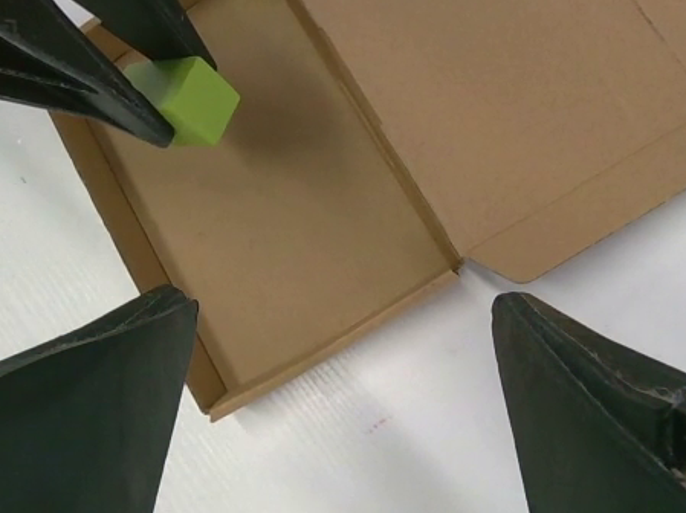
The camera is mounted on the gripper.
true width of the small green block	26 mm.
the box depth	269 mm.
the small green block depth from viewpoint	220 mm.
